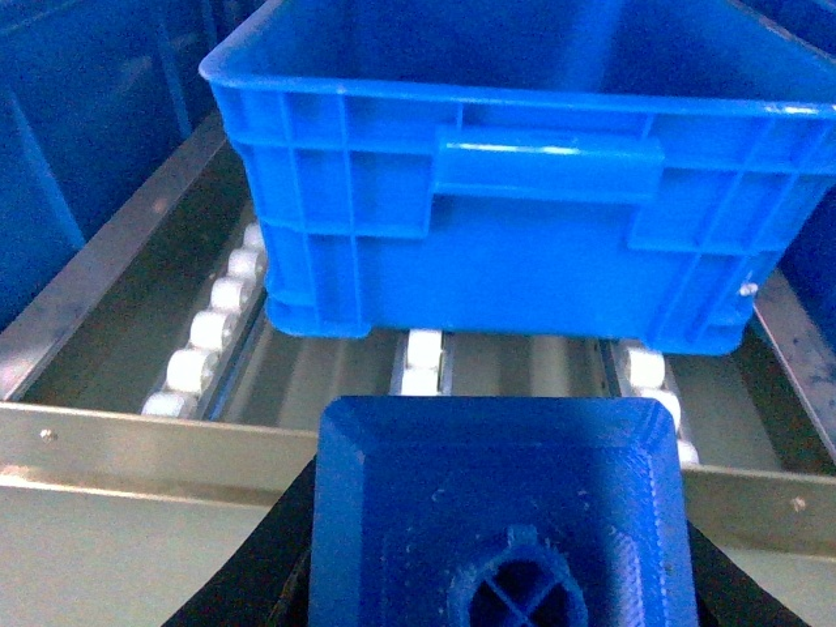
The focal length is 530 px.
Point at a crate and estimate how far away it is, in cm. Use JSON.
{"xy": [465, 512], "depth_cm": 5.9}
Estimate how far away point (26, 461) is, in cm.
31.0
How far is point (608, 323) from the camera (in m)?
0.329
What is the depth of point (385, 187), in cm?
26.1
